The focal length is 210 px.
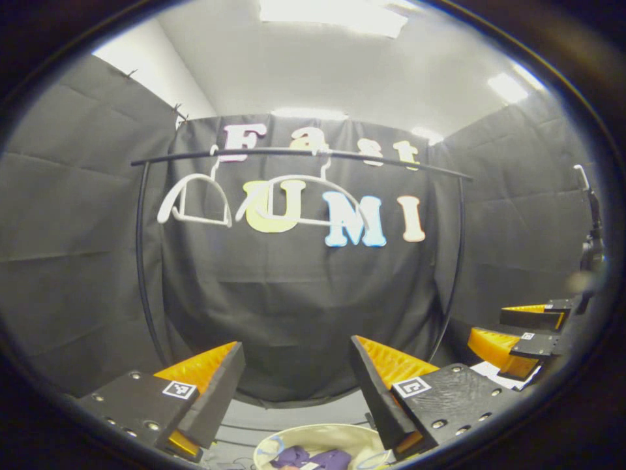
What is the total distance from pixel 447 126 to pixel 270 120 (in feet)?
8.12

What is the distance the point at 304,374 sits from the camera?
840mm

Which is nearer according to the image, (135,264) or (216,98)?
(135,264)

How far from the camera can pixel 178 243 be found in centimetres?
91.4

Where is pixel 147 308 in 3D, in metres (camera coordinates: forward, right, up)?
(0.400, -0.440, -0.230)

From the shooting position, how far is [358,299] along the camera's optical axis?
918 mm

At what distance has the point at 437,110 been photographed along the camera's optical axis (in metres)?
1.81

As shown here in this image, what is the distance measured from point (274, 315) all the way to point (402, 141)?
4.637ft

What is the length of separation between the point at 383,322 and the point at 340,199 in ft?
2.43

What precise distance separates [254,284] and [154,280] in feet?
1.86

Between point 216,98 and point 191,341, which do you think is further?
point 216,98

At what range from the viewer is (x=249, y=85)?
1827mm

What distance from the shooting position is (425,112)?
6.372ft

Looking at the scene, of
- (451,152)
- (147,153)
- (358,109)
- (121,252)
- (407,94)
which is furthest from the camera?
(358,109)

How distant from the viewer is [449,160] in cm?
117.6

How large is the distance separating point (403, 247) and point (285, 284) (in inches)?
24.32

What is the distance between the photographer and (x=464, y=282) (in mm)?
938

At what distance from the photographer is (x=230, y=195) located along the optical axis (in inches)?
40.62

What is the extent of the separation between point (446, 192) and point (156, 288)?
1.79 metres

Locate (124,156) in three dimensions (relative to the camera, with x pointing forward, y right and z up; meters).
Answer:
(0.670, -0.959, 0.473)

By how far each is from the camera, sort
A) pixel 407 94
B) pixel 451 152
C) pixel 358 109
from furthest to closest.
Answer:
1. pixel 358 109
2. pixel 407 94
3. pixel 451 152

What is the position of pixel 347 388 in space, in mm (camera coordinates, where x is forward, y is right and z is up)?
(850, 228, -955)

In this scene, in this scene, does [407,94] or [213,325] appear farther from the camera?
[407,94]
